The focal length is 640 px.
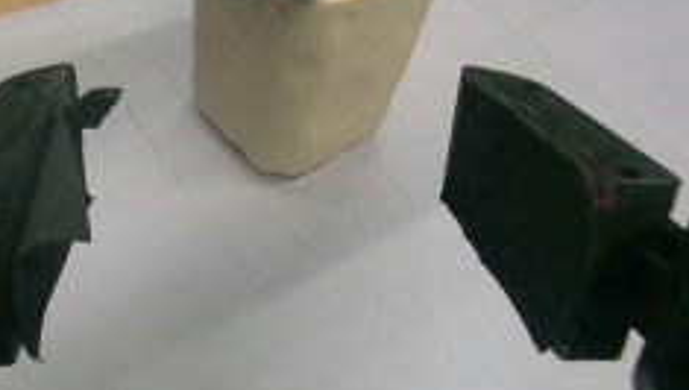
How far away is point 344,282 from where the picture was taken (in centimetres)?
28.1

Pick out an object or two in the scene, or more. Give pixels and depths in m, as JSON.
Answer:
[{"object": "cup", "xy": [303, 57], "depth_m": 0.237}]

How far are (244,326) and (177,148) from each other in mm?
98

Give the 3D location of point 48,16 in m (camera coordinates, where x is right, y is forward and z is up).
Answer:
(-0.170, 0.340, 0.103)

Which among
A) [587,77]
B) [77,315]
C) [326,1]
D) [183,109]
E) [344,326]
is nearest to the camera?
[326,1]

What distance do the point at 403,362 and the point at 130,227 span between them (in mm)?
127

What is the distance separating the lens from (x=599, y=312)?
0.088 metres

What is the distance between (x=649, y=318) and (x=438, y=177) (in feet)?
0.807

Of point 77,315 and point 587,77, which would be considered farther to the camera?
point 587,77

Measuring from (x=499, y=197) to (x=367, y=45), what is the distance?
16.1 centimetres

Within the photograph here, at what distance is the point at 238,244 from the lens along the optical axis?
11.02 inches

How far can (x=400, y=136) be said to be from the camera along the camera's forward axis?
34.1 centimetres

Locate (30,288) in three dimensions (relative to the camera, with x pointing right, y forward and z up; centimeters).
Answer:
(-4.4, 8.4, -1.3)

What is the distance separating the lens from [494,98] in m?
0.102

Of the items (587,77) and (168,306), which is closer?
(168,306)

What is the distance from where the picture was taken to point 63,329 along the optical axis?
238 mm

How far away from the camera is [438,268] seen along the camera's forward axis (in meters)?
0.297

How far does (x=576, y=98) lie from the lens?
38.9 centimetres
